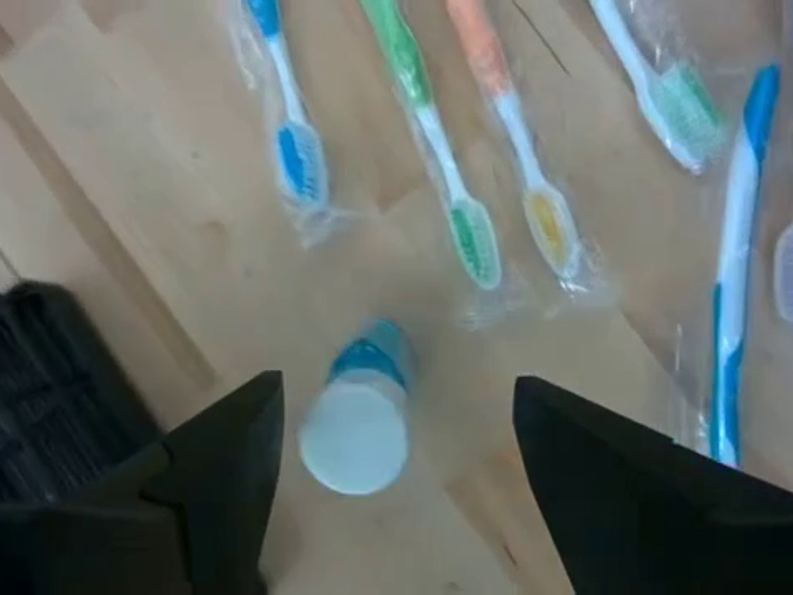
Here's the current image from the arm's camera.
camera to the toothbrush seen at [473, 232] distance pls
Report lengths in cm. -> 19.1 centimeters
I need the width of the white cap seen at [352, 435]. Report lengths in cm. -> 2.1 centimeters
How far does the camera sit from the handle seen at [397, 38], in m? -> 0.189 meters
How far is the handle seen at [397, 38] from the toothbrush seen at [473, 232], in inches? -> 2.9 inches
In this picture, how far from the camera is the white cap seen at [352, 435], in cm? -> 10.5 centimeters
